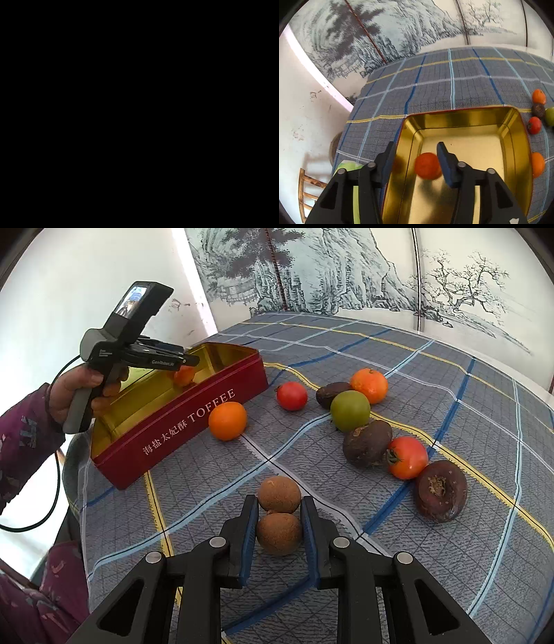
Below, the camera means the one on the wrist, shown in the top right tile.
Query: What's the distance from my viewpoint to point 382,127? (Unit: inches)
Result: around 9 inches
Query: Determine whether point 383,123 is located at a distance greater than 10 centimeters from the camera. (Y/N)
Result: Y
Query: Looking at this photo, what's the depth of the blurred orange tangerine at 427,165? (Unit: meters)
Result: around 0.13 meters
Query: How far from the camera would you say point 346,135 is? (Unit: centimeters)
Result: around 28 centimeters
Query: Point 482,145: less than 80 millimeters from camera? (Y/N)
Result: N
